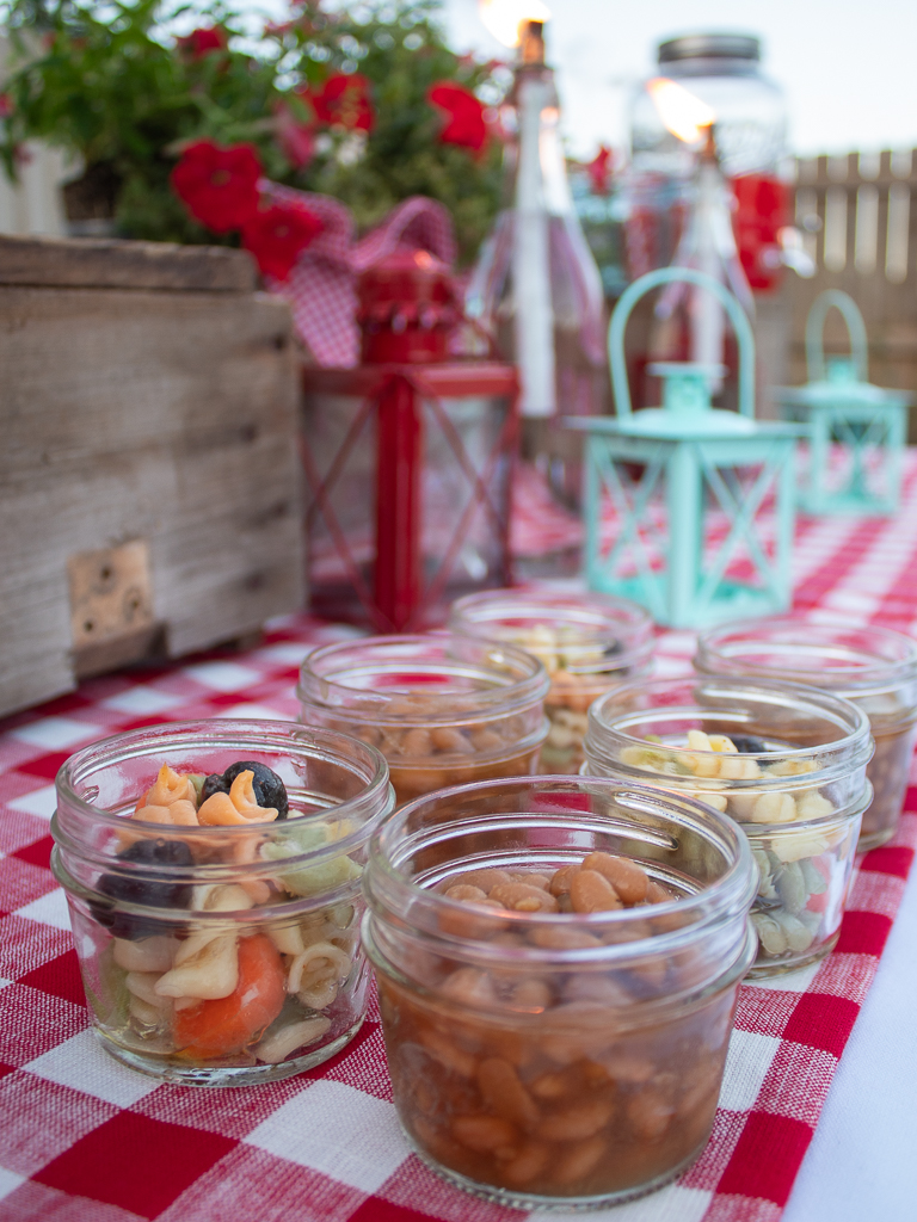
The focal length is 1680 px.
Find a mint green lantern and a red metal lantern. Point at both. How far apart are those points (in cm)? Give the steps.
Mint green lantern: pixel (690, 486), depth ~ 91.0 cm
Red metal lantern: pixel (408, 460), depth ~ 85.5 cm
Gap in the image plane ~ 15.1 cm
Depth gap = 91.0 - 85.5 = 5.5 cm
Total distance = sqrt(gap in the image plane**2 + depth gap**2) = sqrt(15.1**2 + 5.5**2) = 16.1 cm
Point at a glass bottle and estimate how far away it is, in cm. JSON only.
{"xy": [545, 290], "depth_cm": 96.9}
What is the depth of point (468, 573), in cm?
92.9
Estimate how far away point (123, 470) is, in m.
0.780
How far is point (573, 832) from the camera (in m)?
0.550
